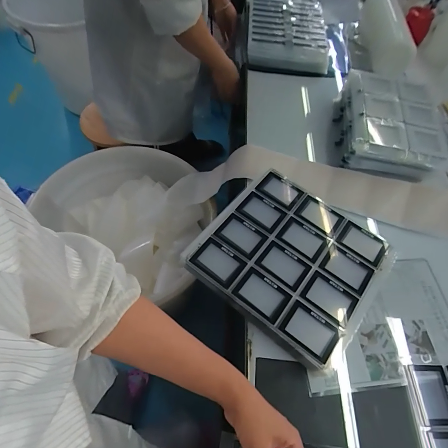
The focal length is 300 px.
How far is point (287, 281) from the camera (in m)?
0.54
